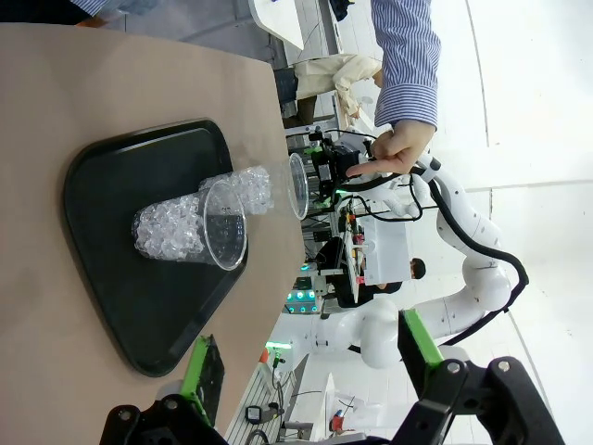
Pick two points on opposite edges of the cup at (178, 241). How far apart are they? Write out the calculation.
Physical size ~ 12.4 cm
Opposite edges: (143, 254), (245, 217)
Apparent size = sqrt((245 - 143)**2 + (254 - 217)**2) = 109 px
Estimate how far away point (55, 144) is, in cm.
23.5
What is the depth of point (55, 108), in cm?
22.9
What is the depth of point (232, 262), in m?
0.35
